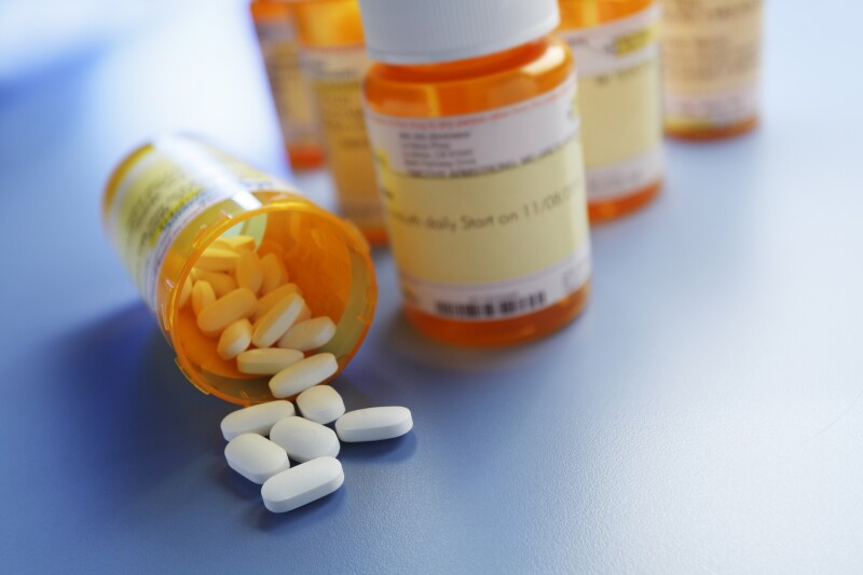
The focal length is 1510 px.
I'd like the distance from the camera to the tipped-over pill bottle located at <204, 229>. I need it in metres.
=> 0.302 metres
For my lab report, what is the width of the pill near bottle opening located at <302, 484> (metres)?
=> 0.007 metres
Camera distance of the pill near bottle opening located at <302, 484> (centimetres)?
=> 28.1 centimetres
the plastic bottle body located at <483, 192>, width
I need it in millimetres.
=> 41 millimetres
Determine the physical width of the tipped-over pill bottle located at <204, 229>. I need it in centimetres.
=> 4.2 centimetres
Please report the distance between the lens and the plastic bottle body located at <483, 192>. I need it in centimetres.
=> 30.5 centimetres
